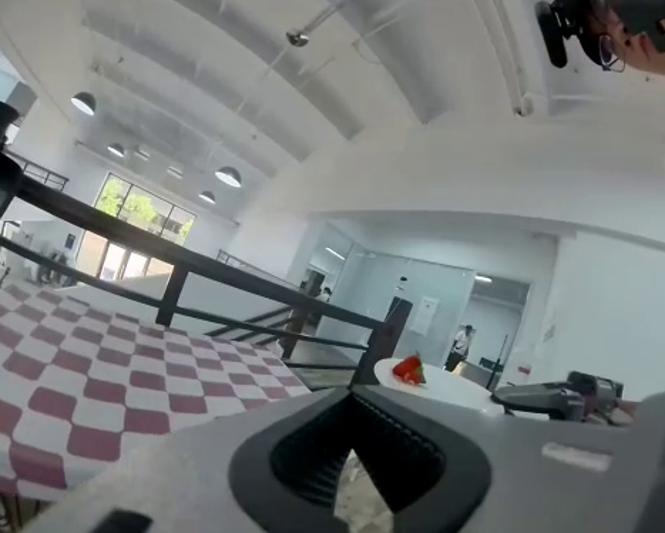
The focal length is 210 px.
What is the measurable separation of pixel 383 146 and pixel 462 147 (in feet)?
4.309

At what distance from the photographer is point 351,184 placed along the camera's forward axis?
3.319 metres

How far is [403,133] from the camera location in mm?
2950

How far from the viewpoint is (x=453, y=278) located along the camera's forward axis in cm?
382.6

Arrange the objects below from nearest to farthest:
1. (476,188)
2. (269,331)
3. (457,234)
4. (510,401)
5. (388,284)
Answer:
(510,401)
(269,331)
(476,188)
(457,234)
(388,284)

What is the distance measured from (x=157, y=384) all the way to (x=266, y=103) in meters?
5.018

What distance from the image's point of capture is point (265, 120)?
4324 millimetres

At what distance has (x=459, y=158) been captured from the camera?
83.45 inches

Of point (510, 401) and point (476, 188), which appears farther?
point (476, 188)

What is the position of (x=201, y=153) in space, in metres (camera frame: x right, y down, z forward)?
(-4.067, -3.584, 5.869)

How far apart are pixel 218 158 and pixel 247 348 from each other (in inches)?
277.12

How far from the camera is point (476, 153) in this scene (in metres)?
1.989

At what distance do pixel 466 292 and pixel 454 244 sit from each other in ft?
3.227

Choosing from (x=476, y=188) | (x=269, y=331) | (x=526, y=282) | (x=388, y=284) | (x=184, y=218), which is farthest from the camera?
(x=184, y=218)

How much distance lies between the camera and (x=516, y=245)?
3095 mm

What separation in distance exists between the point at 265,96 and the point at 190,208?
4372mm

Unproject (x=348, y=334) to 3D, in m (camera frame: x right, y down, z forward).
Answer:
(0.366, 1.599, 4.918)

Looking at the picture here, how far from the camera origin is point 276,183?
18.941 feet

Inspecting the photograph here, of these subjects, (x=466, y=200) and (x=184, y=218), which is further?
(x=184, y=218)

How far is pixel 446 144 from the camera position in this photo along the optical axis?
2.323 meters

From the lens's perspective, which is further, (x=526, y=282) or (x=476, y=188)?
(x=526, y=282)

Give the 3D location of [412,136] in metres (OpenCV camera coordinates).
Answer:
(1.127, -1.913, 2.799)

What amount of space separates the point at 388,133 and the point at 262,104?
2.681 meters
